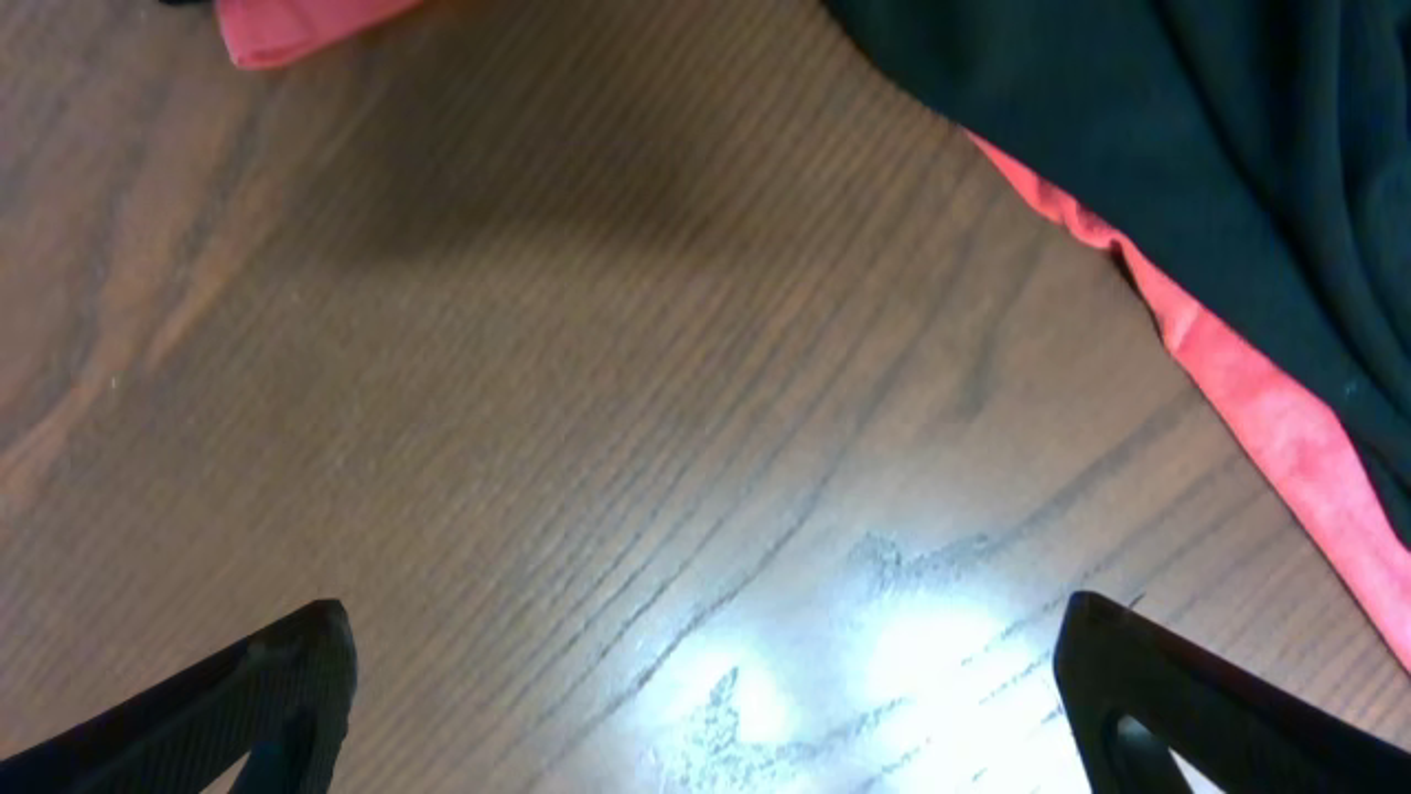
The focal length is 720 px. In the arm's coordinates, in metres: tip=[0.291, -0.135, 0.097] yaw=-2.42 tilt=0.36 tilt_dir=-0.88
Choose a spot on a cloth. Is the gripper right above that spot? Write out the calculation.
Cloth: at (1202, 111)
Where the gripper would land: (695, 491)
Error right in the picture ≈ 0.128 m
Error up in the picture ≈ 0.102 m
Picture right, in the arm's axes = (cos(yaw), sin(yaw)) = (cos(-2.42), sin(-2.42)) = (-0.751, -0.661)
Picture up, in the arm's axes = (-sin(yaw), cos(yaw)) = (0.661, -0.751)
Move = error right × picture right + error up × picture up = 0.128 × (-0.751, -0.661) + 0.102 × (0.661, -0.751) = (-0.029, -0.161) m
Target = tip + move = (0.291, -0.135) + (-0.029, -0.161) = (0.262, -0.296) m
Length of the move = √((-0.029)² + (-0.161)²) = 0.164 m
Lined up (within 0.02 m)? 0.164 ≥ 0.02, so no
